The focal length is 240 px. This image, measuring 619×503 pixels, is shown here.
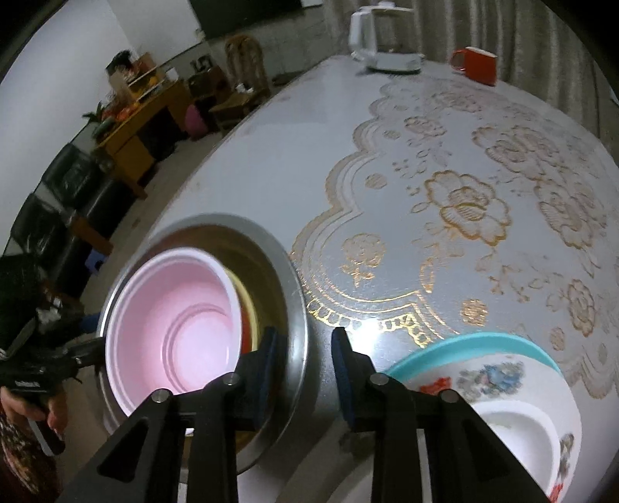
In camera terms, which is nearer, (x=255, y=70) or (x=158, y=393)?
(x=158, y=393)

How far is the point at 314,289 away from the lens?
17.1 cm

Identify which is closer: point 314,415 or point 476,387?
point 476,387

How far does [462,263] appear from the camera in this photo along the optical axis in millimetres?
151

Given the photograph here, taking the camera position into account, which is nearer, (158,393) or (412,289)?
(158,393)

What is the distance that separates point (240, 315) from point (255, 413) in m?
0.051

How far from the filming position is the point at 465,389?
0.087m

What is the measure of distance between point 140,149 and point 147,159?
0.526ft

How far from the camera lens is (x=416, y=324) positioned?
0.467ft

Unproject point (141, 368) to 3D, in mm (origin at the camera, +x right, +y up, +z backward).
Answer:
(-122, -73, -136)

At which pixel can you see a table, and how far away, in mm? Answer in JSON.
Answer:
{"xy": [293, 162], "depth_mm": 247}

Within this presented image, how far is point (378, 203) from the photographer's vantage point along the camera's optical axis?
0.194 m

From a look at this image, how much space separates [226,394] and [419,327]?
12.4 centimetres

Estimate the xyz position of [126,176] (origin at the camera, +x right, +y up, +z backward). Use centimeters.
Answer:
(-172.5, 91.3, -169.7)

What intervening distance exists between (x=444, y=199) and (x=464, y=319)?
10.8 cm

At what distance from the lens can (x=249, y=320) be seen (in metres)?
0.114

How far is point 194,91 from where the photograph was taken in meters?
1.772

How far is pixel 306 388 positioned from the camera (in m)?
0.140
